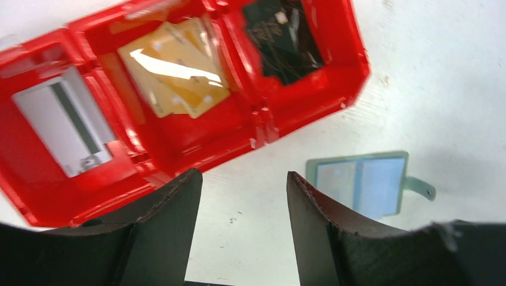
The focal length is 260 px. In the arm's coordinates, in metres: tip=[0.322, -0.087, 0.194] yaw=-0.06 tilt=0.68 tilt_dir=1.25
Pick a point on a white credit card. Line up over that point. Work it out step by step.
White credit card: pixel (60, 110)
Going straight down, the gripper lands at: (219, 127)
Offset right in the picture: about -0.176 m
Offset up in the picture: about 0.025 m
Picture right, in the arm's axes = (cos(yaw), sin(yaw)) = (cos(-0.06), sin(-0.06)) = (0.998, -0.060)
Picture up, in the arm's axes = (-sin(yaw), cos(yaw)) = (0.060, 0.998)
Move = offset right * picture right + offset up * picture up = -0.176 * (0.998, -0.060) + 0.025 * (0.060, 0.998) = (-0.174, 0.036) m
Goal = tip + move = (0.322, -0.087) + (-0.174, 0.036) = (0.148, -0.051) m
Distance to move = sqrt((-0.174)^2 + 0.036^2) = 0.178 m
Lined up before moving (within 0.02 m)? 0.178 >= 0.02, so no
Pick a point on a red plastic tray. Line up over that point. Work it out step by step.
Red plastic tray: pixel (169, 144)
Going straight down, the gripper lands at: (219, 127)
Offset right in the picture: about -0.061 m
Offset up in the picture: about -0.020 m
Picture right, in the arm's axes = (cos(yaw), sin(yaw)) = (cos(-0.06), sin(-0.06)) = (0.998, -0.060)
Picture up, in the arm's axes = (-sin(yaw), cos(yaw)) = (0.060, 0.998)
Move = offset right * picture right + offset up * picture up = -0.061 * (0.998, -0.060) + (-0.020) * (0.060, 0.998) = (-0.062, -0.016) m
Goal = tip + move = (0.322, -0.087) + (-0.062, -0.016) = (0.260, -0.103) m
Distance to move = sqrt((-0.062)^2 + (-0.016)^2) = 0.064 m
Lined up before moving (within 0.02 m)? 0.064 >= 0.02, so no
